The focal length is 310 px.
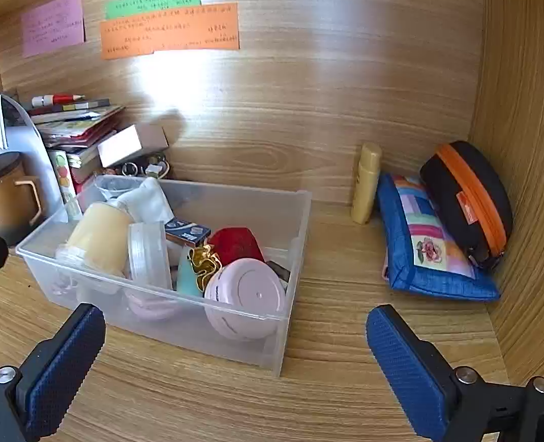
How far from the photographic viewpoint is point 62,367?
0.07m

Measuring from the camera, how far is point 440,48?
0.31 meters

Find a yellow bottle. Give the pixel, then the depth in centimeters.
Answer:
(365, 183), 37.5 centimeters

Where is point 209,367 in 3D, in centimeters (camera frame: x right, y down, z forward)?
(-4.8, 11.9, 23.2)

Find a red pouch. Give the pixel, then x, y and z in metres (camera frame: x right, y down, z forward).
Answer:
(236, 241), at (-0.033, 0.019, 0.290)

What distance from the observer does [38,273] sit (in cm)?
23.6

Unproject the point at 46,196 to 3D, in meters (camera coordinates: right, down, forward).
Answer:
(-0.319, -0.036, 0.364)

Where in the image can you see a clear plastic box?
(300, 213)

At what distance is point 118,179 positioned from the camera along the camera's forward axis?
0.35 m

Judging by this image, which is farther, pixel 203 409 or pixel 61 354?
pixel 203 409

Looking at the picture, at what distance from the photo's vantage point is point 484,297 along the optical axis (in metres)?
0.25

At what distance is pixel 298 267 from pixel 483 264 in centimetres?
19.8

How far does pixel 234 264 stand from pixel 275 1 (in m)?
0.31

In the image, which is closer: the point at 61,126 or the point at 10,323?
the point at 10,323

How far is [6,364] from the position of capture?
0.19 meters

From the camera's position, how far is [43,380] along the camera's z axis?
56mm

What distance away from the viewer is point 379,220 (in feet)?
1.38

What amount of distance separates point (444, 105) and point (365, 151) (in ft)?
0.44

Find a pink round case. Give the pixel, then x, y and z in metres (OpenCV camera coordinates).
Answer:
(246, 289), at (-0.018, 0.049, 0.224)

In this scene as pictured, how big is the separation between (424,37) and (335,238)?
283 mm

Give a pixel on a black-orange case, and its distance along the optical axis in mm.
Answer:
[467, 198], 262 mm

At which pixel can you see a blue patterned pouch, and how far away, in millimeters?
[425,241], 278 millimeters

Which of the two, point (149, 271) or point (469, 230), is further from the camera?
point (469, 230)
